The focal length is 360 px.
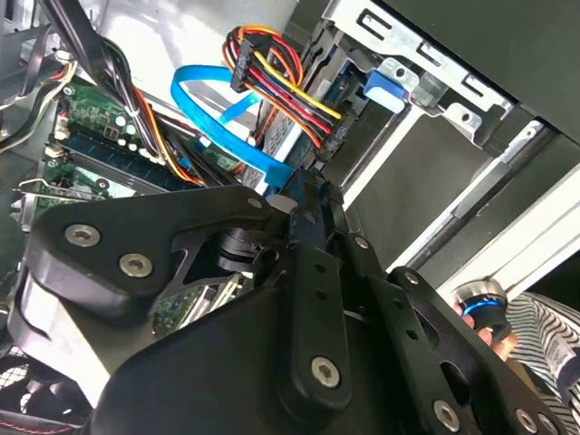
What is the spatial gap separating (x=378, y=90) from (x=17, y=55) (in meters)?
0.206

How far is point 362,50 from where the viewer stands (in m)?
0.146

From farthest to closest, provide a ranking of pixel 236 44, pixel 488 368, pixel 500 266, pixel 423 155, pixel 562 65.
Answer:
pixel 500 266 > pixel 423 155 > pixel 236 44 > pixel 562 65 > pixel 488 368

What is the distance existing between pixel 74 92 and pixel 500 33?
0.290 metres

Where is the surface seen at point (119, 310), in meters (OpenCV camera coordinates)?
(-0.031, 0.017, 0.066)

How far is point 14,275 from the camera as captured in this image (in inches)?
14.90

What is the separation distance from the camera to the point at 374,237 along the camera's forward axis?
0.258 meters

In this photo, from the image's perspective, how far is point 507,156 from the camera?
0.151 m

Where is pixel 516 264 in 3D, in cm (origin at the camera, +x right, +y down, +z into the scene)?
(26.8, 5.7, 41.8)

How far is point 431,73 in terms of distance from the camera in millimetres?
130

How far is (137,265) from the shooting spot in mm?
71

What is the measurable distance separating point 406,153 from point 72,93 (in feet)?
0.853

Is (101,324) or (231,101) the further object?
(231,101)

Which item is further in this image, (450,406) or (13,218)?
(13,218)

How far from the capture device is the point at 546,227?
1.274 ft

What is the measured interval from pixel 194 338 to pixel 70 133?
0.923ft

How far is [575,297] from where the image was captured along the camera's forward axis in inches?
25.10

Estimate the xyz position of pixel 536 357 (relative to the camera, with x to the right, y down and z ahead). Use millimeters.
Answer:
(507, 290, 728)

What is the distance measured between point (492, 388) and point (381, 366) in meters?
0.029

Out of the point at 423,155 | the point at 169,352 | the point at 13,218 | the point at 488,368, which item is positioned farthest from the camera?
the point at 13,218

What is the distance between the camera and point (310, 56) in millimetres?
208

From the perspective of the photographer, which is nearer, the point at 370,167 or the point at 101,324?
the point at 101,324

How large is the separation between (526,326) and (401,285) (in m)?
0.756
